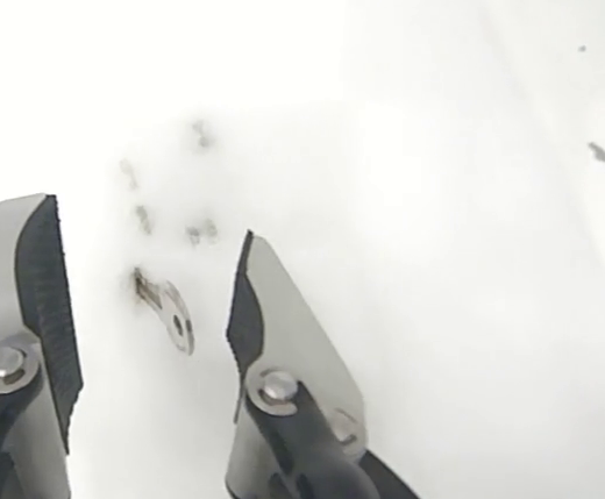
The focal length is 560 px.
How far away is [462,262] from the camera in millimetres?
154

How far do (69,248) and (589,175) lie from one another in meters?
0.139

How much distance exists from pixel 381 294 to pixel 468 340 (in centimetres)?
2.4

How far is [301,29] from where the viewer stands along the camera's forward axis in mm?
156

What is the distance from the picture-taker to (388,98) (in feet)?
0.507

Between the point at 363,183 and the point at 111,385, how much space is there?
92mm

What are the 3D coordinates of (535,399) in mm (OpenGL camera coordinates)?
(57, -37, -153)

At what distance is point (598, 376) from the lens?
15.3 cm

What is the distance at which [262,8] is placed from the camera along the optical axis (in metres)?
0.156

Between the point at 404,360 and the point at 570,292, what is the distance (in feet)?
0.139

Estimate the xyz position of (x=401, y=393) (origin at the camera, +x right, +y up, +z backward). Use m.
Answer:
(0.025, -0.038, -0.155)

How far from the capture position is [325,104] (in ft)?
0.509

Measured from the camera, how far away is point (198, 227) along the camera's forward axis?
157mm

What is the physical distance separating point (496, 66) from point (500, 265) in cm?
5.0

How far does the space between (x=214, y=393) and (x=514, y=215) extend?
0.090 meters

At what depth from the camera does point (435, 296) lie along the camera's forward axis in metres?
0.154

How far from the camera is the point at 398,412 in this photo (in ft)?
0.507

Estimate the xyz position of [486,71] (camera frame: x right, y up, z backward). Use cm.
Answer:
(4.5, 4.5, -15.4)
